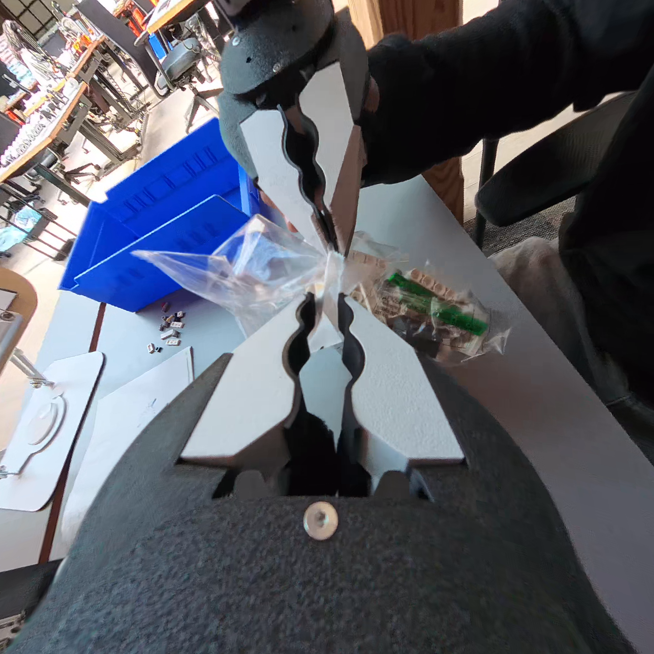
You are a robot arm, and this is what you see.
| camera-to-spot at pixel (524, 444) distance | 200 millimeters. |
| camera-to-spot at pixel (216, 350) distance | 362 millimeters. |
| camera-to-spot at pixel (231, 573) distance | 43 millimeters. |
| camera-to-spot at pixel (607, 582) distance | 160 millimeters. |
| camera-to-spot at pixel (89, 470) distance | 342 millimeters. |
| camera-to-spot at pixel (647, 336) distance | 274 millimeters. |
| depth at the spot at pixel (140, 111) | 3825 millimeters. |
